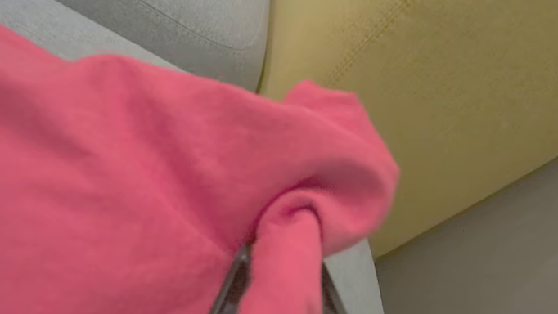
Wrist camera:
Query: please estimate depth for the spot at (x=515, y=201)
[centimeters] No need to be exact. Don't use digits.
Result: Fifty centimetres
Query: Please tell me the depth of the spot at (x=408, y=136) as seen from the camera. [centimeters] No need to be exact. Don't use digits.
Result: Forty-four centimetres
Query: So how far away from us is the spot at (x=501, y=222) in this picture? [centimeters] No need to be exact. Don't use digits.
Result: Fifty centimetres
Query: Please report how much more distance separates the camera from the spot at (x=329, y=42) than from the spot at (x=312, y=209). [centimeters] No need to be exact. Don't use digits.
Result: Thirty-five centimetres
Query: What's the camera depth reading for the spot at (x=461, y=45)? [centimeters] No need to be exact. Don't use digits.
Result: Thirty-eight centimetres
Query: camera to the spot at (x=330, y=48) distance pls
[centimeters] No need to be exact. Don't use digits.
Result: Forty-three centimetres
